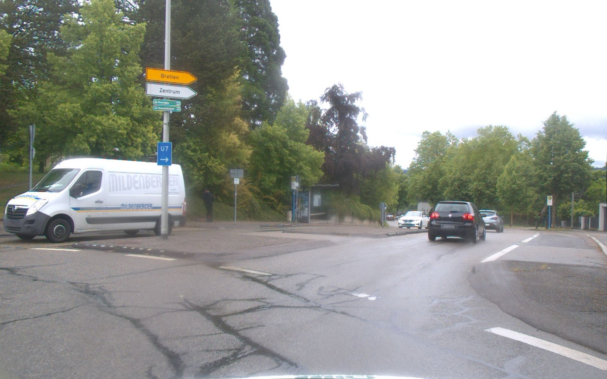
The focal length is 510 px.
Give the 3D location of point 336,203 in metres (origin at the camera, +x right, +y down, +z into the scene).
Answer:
(2.46, 1.42, 45.04)

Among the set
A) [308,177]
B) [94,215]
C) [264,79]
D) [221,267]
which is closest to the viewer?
[221,267]

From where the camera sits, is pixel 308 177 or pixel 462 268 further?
pixel 308 177

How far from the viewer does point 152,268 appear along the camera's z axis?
973 centimetres

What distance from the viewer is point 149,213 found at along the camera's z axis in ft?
55.1

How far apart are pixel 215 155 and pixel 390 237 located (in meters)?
16.1

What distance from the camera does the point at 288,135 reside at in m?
39.0

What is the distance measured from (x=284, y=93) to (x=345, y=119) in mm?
6192

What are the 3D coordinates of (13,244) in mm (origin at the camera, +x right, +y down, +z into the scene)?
(-8123, 1516, 14043)

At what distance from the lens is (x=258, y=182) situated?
37478 millimetres

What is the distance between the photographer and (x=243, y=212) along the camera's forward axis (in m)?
33.0

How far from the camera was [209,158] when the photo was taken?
3187 centimetres

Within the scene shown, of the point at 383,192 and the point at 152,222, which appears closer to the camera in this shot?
the point at 152,222

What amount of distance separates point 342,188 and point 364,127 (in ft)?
18.6

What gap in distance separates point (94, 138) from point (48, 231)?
1009 centimetres

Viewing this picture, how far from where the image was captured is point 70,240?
14.9 metres

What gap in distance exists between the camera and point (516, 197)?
6834 cm

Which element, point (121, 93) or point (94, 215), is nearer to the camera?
point (94, 215)

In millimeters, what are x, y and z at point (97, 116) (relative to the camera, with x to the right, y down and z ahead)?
(-10142, -3227, 24595)

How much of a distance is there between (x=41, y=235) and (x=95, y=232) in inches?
68.2

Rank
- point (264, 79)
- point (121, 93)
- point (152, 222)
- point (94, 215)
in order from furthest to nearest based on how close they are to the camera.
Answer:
point (264, 79) → point (121, 93) → point (152, 222) → point (94, 215)

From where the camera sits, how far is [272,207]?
39.8 m

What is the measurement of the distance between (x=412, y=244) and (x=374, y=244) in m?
1.26
